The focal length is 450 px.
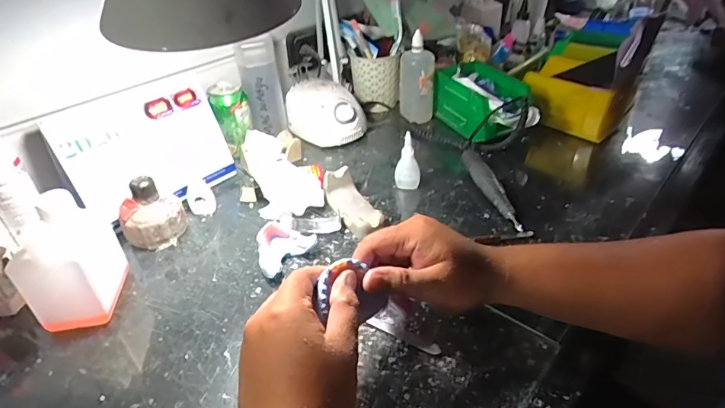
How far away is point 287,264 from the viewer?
548 mm

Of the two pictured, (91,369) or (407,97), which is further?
(407,97)

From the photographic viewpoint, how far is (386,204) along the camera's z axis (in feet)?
2.093

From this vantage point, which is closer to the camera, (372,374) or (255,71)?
(372,374)

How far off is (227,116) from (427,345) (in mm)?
472

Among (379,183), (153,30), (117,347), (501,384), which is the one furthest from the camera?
(379,183)

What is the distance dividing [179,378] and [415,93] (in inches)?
23.52

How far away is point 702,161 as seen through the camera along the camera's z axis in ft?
2.295

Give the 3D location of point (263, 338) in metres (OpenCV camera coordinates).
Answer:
(-0.069, 0.094, 0.317)

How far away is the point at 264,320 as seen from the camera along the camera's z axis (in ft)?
1.068

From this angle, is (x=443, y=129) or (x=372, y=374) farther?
(x=443, y=129)

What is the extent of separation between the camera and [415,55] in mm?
772

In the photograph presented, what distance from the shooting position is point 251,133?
74.1cm

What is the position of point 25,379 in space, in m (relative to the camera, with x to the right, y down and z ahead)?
(-0.325, 0.169, 0.438)

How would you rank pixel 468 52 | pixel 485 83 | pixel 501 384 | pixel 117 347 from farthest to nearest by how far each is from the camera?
pixel 468 52, pixel 485 83, pixel 117 347, pixel 501 384

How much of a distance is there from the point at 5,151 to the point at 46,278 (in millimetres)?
201

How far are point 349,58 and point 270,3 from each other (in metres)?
0.498

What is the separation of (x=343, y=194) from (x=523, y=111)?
0.309m

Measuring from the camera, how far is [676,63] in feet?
3.228

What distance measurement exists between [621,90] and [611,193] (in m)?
0.177

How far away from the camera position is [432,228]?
0.416 metres

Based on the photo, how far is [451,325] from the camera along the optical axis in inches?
18.27

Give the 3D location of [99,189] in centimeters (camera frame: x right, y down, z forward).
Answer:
(-33.4, -1.9, 57.7)
